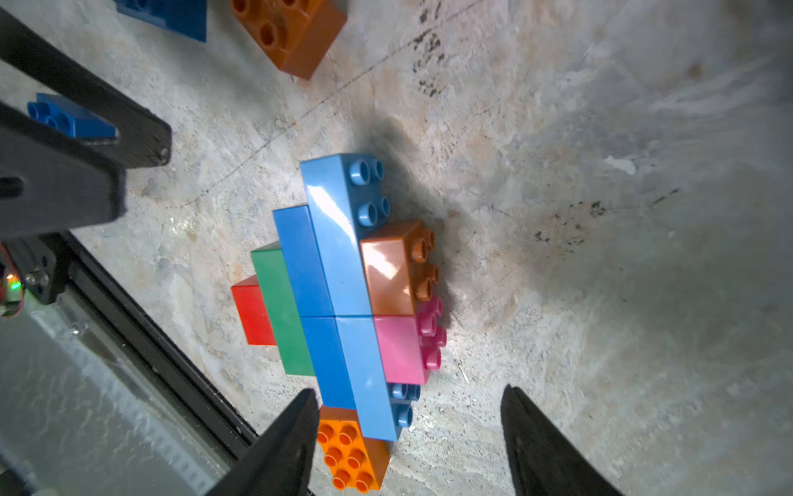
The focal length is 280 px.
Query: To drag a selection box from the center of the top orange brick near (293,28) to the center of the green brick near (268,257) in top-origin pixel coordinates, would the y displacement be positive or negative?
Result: Positive.
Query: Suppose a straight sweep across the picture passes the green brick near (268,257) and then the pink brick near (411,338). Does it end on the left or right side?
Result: Right.
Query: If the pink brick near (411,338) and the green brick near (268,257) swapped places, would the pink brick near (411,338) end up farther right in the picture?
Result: No.
